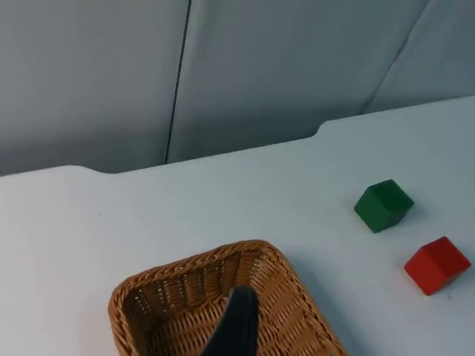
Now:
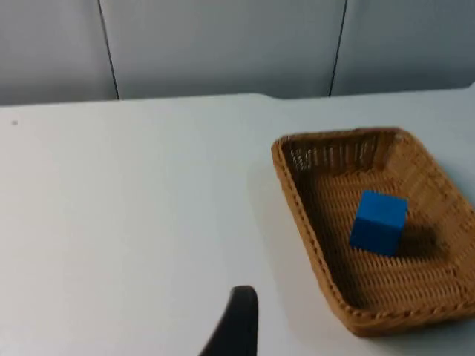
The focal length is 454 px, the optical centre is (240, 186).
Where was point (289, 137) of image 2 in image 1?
[132, 283]
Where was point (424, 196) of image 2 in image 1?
[299, 334]
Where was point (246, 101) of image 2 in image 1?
[64, 189]
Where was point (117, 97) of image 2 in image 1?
out of view
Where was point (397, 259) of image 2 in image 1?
out of view
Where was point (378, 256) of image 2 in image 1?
out of view
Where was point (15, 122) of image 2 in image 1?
out of view
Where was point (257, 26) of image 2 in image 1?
[67, 90]
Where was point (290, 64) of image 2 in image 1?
[118, 127]
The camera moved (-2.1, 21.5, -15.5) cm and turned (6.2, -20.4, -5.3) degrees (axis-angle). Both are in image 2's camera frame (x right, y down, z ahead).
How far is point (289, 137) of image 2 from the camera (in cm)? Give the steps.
In image 1: (132, 283)
Lens distortion: small
Corrected for the turn = (132, 283) rotated by (-6.2, 20.4, 5.3) degrees = (284, 330)
Disparity in y = 330 − 137 = 193 px
Pixels from centre = 330 − 186 = 144 px
Depth = (focal length × move down − pixels from centre × move ahead) / disparity = (454 × 21.5 − 144 × (-15.5)) / 193 = (9761 − (-2232)) / 193 = 11993 / 193 = 62.1 cm
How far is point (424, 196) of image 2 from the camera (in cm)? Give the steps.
In image 1: (299, 334)
Lens distortion: small
Corrected for the turn = (299, 334) rotated by (-6.2, 20.4, 5.3) degrees = (467, 427)
Disparity in y = 427 − 196 = 231 px
Pixels from centre = 427 − 186 = 241 px
Depth = (focal length × move down − pixels from centre × move ahead) / disparity = (454 × 21.5 − 241 × (-15.5)) / 231 = (9761 − (-3735.5)) / 231 = 13496.5 / 231 = 58.4 cm
